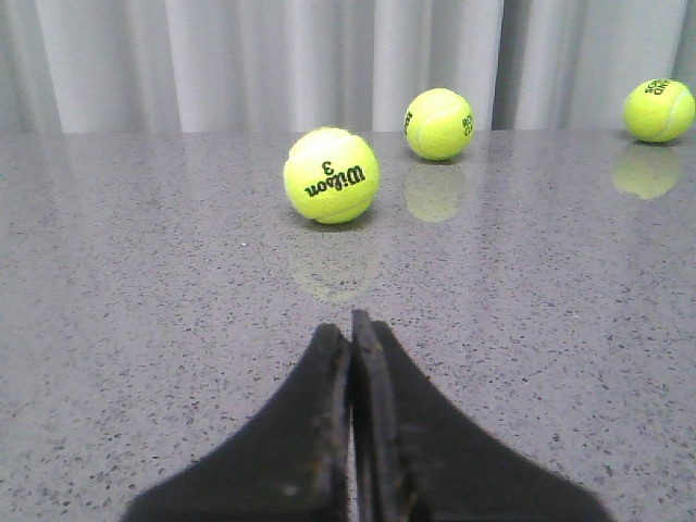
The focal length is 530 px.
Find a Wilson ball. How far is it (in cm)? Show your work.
Pixel: (332, 175)
Opposite edges: (286, 159), (376, 192)
Span in the image = √((376 - 286)² + (192 - 159)²) = 96 px
True span ≈ 6.8 cm
Distance from the camera = focal length × true span / span in the image = 530 × 6.8 / 96 = 37.5 cm
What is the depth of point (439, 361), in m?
0.247
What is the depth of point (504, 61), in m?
0.647
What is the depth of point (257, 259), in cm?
34.6
